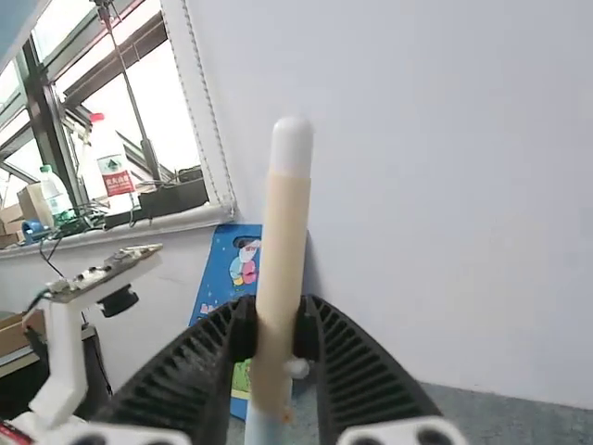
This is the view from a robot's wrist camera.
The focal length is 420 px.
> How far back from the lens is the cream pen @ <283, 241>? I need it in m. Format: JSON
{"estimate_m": 0.119}
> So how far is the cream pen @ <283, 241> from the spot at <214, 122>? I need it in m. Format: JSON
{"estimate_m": 0.574}
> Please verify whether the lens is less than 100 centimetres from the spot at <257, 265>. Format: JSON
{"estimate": true}
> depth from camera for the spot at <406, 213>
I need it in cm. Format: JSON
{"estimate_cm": 48.7}
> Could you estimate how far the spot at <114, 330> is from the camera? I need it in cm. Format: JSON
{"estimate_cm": 104.2}
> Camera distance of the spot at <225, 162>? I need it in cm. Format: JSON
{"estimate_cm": 65.7}
